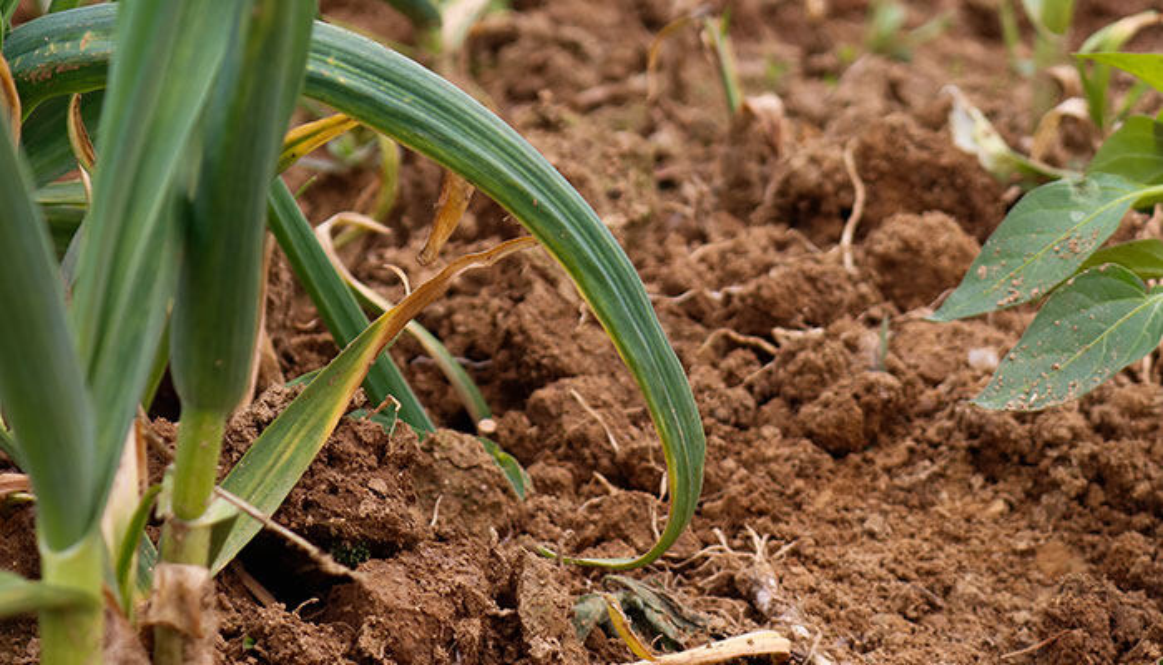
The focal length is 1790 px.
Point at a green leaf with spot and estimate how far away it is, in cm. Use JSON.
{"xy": [1042, 243], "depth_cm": 57.2}
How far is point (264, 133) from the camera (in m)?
0.397
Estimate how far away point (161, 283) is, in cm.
41.7
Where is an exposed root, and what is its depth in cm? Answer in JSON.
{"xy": [854, 206], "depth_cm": 74.1}
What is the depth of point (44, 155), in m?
0.533
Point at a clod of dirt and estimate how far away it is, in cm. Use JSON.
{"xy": [886, 178], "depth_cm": 75.4}
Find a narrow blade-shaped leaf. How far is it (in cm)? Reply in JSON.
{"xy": [542, 215], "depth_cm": 48.4}
